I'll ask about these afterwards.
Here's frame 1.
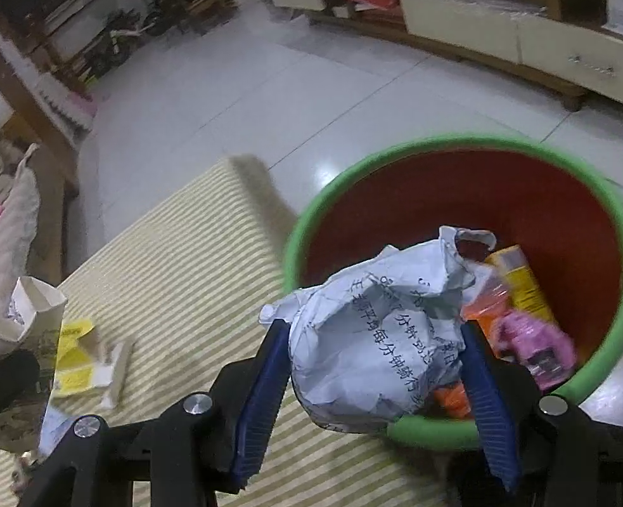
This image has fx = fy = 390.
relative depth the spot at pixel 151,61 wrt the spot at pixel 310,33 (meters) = 1.091
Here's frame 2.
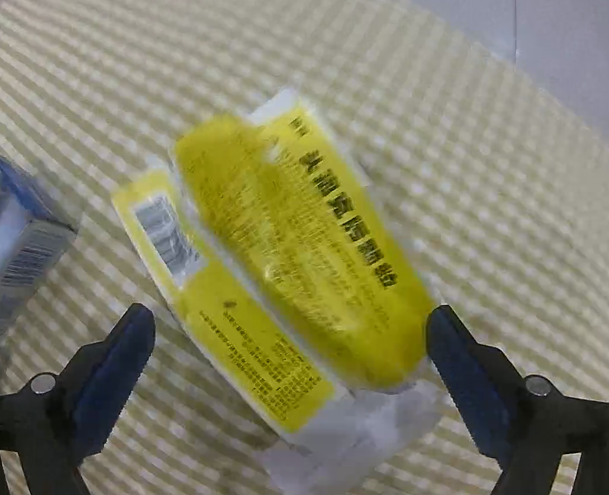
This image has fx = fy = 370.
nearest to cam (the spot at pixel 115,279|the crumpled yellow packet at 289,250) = crumpled yellow packet at 289,250
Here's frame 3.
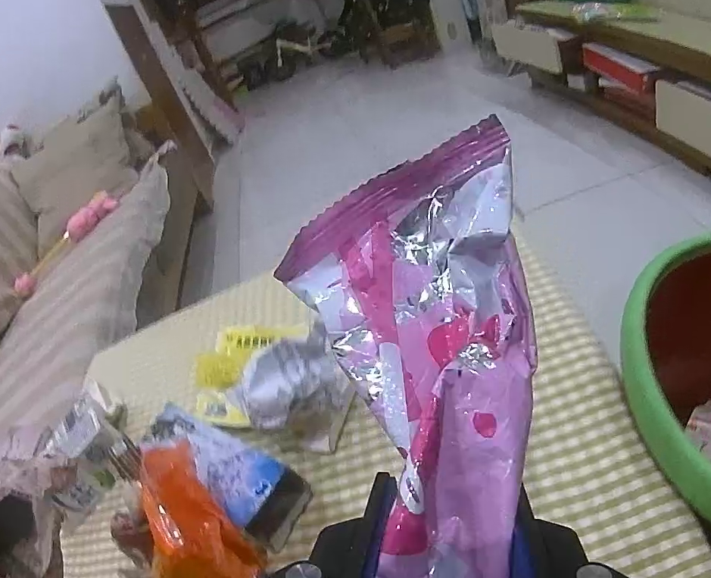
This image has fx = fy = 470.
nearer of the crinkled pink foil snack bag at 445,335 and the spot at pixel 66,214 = crinkled pink foil snack bag at 445,335
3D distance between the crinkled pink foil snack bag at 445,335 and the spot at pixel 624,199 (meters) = 1.243
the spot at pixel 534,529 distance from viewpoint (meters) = 0.083
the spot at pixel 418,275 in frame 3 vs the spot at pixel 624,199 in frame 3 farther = spot at pixel 624,199 in frame 3
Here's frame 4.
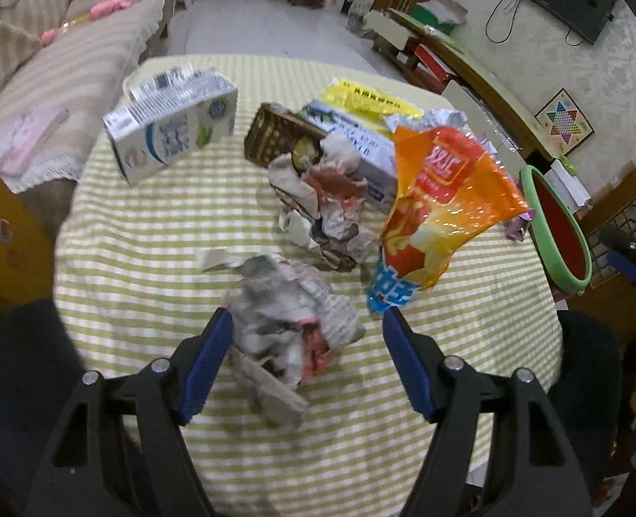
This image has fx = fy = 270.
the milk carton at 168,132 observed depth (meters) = 0.159
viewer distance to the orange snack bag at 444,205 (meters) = 0.144
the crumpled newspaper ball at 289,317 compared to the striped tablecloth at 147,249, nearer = crumpled newspaper ball
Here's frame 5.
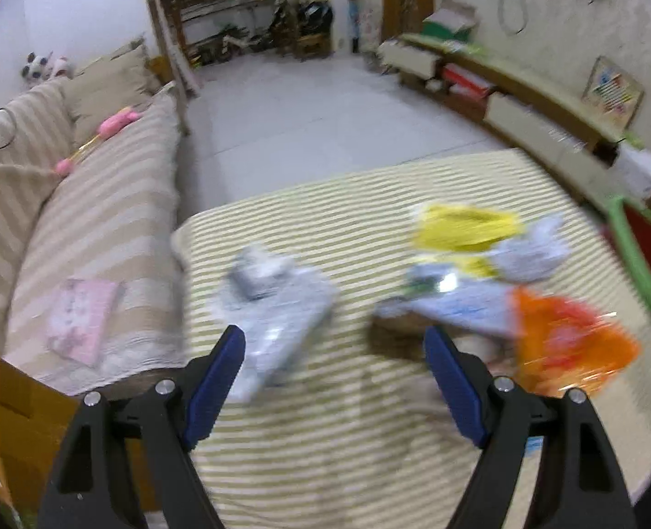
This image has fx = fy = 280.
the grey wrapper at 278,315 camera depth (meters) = 0.193
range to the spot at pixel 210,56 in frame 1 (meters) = 2.216
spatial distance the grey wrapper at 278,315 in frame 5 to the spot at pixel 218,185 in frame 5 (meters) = 1.118
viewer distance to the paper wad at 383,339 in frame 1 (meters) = 0.102
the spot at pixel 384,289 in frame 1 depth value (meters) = 0.102
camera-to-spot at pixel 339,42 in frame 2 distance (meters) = 0.149
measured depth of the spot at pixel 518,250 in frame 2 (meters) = 0.140
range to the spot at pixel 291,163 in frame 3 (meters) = 2.118
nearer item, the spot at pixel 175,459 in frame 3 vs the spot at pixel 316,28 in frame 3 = spot at pixel 175,459 in frame 3
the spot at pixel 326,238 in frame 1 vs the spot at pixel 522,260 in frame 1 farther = spot at pixel 522,260 in frame 1
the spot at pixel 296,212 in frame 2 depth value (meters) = 0.106
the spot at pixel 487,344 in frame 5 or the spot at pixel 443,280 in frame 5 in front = spot at pixel 487,344 in frame 5
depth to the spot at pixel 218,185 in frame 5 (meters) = 1.147
